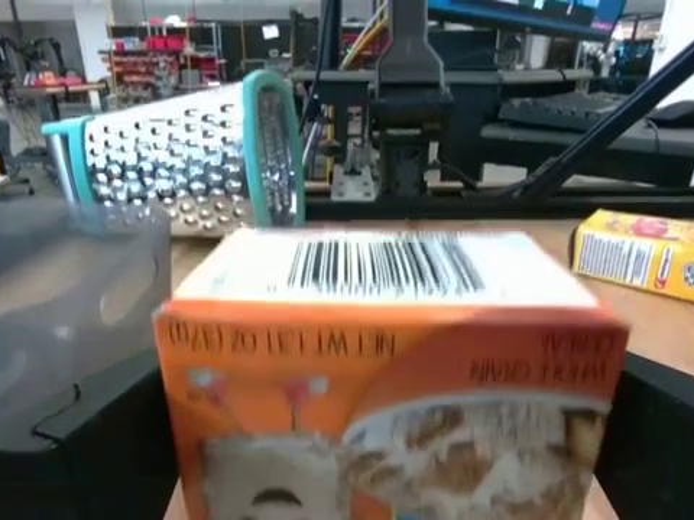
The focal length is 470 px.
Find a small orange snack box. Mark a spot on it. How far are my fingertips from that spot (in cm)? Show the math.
Where the fingertips would meet: pixel (383, 346), depth: about 11.0 cm
Small orange snack box: pixel (391, 361), depth: about 7.1 cm
Ahead = object depth - fingertip depth = 7.1 - 11.0 = -3.9 cm
Right of the fingertips: about -0.2 cm
Down from the fingertips: about -0.4 cm
Total distance = sqrt(ahead^2 + right^2 + down^2) = sqrt((-3.9)^2 + (-0.2)^2 + (-0.4)^2) = 3.9 cm
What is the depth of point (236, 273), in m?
0.08
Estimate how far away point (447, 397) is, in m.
0.07
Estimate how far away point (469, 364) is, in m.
0.07
